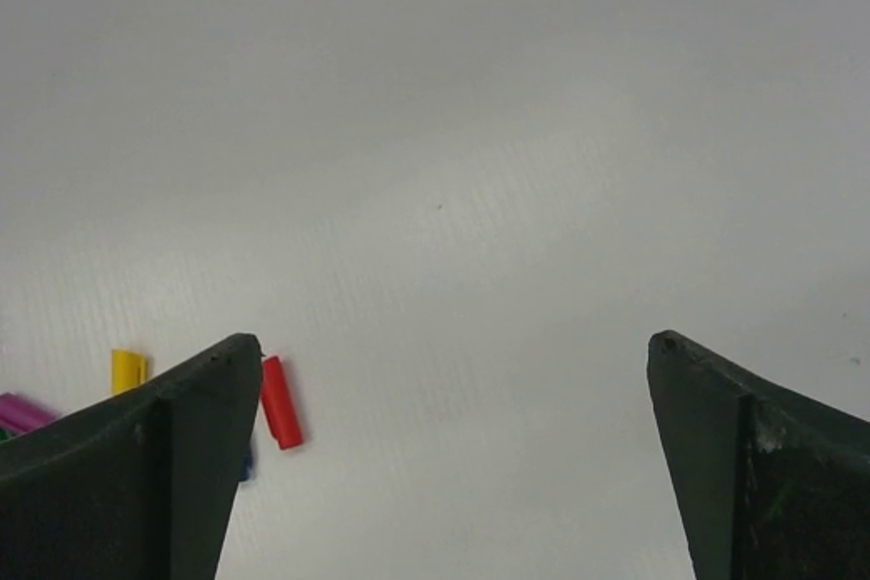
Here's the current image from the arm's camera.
Input: Would the right arm have the shorter reach to the yellow cap seen at column 130, row 367, if arms stood at the photo's left and right edges?
Output: no
Input: After rotating the image 180 degrees, does the purple cap seen at column 15, row 414 appear to the left of the red cap seen at column 277, row 405?
Output: no
Input: In an unaltered print of this photo, which half, left or right, should you tell a friend to check for the red cap seen at column 277, row 405?
Output: left
Input: To close the sideways distance to the purple cap seen at column 15, row 414, should the arm shift left or right as seen by the wrist camera?
Output: left
